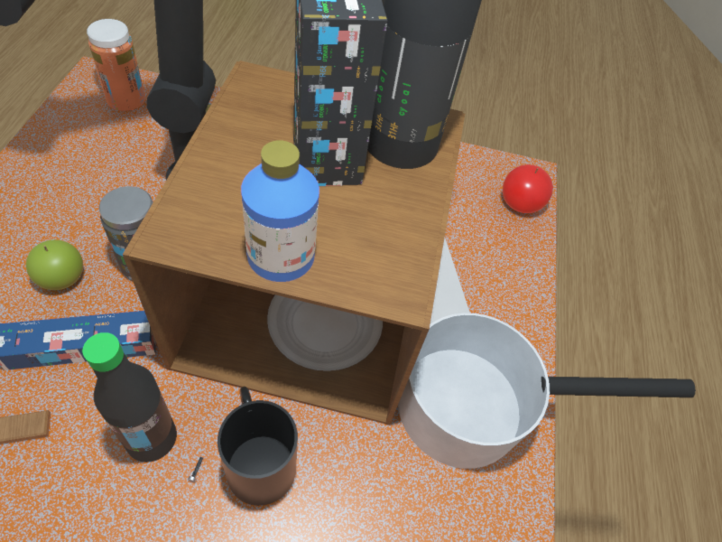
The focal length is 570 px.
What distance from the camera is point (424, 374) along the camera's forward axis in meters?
0.772

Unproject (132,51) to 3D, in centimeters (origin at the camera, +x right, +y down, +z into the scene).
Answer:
(-37.6, -35.9, 93.8)

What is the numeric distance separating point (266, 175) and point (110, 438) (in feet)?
1.381

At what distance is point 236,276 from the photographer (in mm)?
537

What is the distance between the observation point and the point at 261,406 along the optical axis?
2.040 feet

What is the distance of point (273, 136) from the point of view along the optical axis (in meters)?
0.652

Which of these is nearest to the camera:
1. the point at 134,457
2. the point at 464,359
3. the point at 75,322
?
the point at 134,457

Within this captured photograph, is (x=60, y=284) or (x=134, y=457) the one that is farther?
(x=60, y=284)

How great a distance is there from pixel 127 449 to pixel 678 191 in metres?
2.247

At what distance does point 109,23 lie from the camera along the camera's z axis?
920 millimetres

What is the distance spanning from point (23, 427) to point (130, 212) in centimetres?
28.1

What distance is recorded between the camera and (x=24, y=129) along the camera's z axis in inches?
37.69

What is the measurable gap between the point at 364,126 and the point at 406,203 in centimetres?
10.2

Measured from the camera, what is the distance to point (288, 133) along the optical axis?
0.658m

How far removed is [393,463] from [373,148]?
380 millimetres

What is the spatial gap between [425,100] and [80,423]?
1.799ft

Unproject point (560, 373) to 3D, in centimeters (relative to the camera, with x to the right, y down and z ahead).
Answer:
(59.8, 30.6, 170.8)

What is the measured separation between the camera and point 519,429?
730 millimetres

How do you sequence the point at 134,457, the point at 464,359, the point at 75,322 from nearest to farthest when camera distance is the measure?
the point at 134,457
the point at 75,322
the point at 464,359

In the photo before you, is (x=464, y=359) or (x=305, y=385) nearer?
(x=305, y=385)

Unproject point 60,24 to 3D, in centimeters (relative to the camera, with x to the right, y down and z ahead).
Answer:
(-126.9, -104.0, 241.6)

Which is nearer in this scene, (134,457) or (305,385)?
(134,457)

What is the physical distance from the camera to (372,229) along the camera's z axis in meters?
0.588
